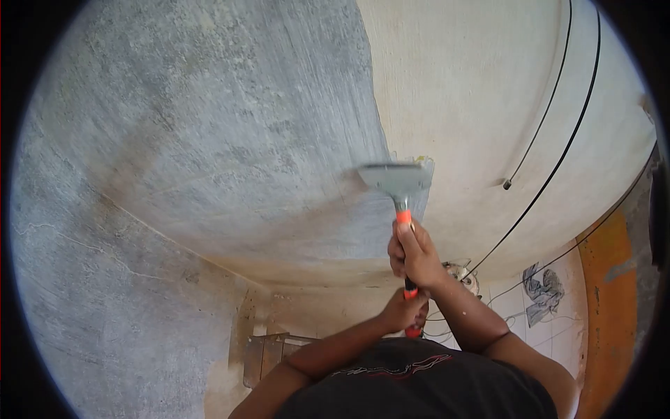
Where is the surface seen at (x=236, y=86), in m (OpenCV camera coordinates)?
(-0.112, -0.143, 0.185)

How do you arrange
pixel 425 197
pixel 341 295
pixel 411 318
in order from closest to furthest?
1. pixel 411 318
2. pixel 425 197
3. pixel 341 295

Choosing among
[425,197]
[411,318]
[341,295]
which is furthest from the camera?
[341,295]

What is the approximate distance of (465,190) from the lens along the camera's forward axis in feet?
1.104

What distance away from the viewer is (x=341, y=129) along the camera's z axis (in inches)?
9.68

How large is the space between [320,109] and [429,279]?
0.880 ft

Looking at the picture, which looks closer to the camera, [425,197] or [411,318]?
[411,318]

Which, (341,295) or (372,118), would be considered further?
(341,295)

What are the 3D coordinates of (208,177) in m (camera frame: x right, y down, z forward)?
(-0.234, -0.071, 0.331)

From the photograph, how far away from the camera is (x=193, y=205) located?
1.406ft

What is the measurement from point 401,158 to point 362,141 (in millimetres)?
64

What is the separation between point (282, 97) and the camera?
8.02 inches

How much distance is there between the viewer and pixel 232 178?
0.336m

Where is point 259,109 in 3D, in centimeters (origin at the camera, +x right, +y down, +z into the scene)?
(-9.3, -12.5, 21.7)

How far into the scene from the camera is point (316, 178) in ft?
1.107

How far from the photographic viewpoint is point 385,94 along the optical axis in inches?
7.78

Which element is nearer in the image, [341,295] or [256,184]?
[256,184]

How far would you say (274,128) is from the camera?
0.803 feet

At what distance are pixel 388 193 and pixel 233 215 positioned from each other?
1.197 ft

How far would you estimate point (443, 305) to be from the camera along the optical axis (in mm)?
301

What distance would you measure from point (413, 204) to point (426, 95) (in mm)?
236

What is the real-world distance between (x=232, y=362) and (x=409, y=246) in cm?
123.1

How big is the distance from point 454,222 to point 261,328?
1.399 metres
